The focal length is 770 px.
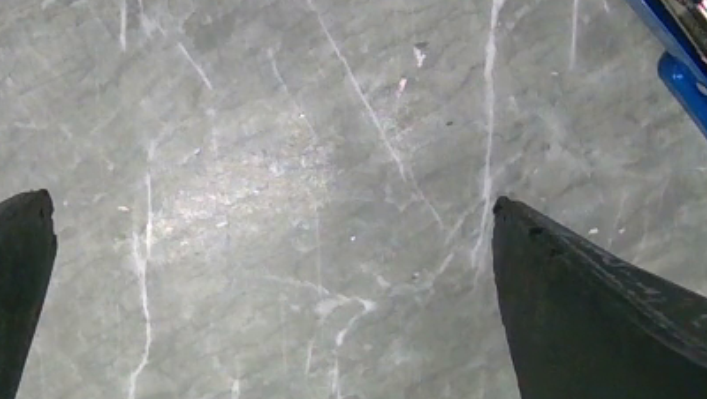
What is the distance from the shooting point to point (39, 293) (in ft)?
0.47

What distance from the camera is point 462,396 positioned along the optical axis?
340 millimetres

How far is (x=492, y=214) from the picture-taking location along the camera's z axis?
0.996 feet

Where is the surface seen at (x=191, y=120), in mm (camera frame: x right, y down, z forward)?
(-60, -29, 277)

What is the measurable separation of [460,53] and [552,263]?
0.17 metres

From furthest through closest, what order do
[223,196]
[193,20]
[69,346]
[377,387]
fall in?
1. [377,387]
2. [69,346]
3. [223,196]
4. [193,20]

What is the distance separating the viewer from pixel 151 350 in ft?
1.04

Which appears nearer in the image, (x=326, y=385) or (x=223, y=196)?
(x=223, y=196)

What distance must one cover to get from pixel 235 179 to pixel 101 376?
0.353ft

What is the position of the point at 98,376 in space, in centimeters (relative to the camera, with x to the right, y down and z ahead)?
(-10.7, 7.4, 32.1)

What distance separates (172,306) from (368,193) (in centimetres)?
9.2

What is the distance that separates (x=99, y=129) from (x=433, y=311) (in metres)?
0.15

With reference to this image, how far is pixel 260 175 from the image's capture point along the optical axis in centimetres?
28.9

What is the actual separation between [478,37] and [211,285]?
0.463 feet

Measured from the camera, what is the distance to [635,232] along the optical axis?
0.31 metres

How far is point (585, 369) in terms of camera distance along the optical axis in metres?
0.11

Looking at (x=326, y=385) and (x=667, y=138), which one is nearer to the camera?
(x=667, y=138)

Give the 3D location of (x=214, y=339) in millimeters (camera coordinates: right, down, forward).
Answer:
(-58, 57, 318)

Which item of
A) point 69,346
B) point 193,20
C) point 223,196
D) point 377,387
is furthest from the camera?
point 377,387

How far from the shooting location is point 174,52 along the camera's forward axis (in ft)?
0.87

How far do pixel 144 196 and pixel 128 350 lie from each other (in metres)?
0.07

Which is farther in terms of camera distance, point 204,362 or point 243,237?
point 204,362

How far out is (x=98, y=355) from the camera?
0.32 metres
